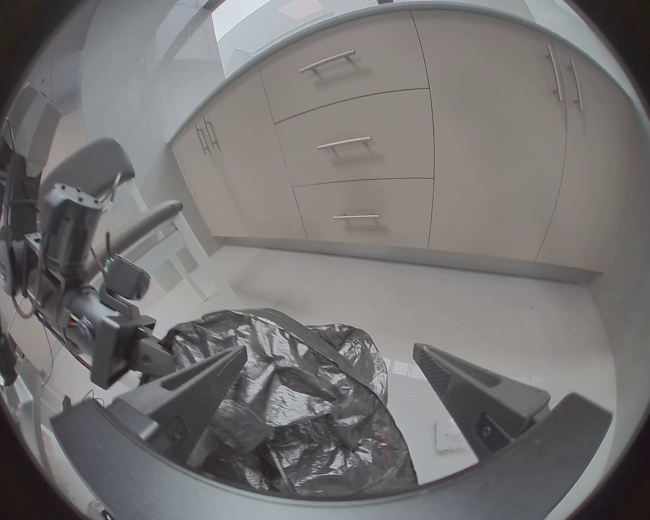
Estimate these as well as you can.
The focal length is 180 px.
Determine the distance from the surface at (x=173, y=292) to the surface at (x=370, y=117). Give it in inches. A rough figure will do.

48

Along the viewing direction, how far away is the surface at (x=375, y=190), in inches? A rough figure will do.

19

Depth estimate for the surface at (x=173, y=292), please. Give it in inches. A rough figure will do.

32

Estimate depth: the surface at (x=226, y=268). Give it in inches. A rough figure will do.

36

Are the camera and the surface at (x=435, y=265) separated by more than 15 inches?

Yes

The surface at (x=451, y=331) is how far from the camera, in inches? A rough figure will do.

15

